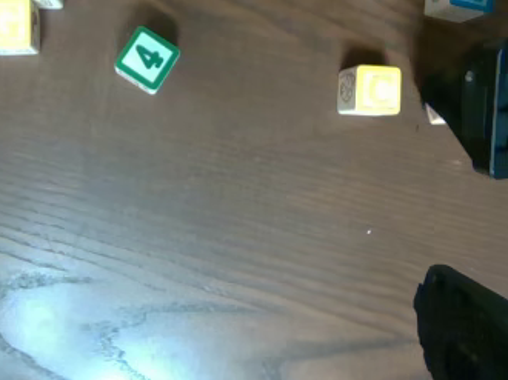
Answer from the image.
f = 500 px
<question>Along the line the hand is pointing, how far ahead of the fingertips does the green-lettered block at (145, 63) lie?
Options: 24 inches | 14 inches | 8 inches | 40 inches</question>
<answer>8 inches</answer>
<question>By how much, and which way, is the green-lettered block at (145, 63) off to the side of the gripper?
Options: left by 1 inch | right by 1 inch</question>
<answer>left by 1 inch</answer>
